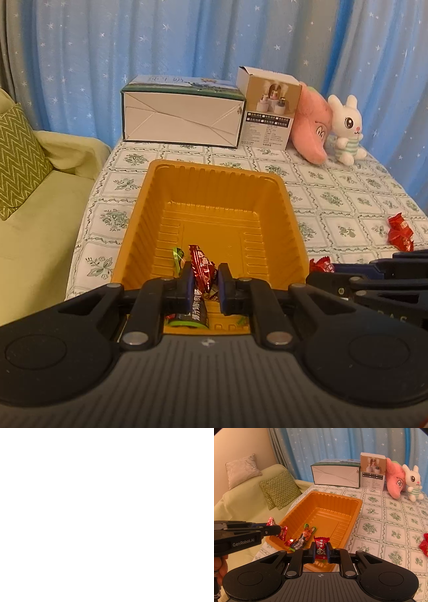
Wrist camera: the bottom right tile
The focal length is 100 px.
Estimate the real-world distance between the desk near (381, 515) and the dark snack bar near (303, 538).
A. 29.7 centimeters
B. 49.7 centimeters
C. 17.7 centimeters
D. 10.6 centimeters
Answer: A
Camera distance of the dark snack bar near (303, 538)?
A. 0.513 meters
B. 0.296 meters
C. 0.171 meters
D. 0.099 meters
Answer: B
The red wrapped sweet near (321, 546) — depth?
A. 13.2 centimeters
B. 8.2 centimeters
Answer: A
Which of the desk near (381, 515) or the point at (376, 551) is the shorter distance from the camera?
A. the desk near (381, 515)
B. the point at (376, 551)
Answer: B
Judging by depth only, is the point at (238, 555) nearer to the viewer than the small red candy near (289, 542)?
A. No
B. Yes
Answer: A
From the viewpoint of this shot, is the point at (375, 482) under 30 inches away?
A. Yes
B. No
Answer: A
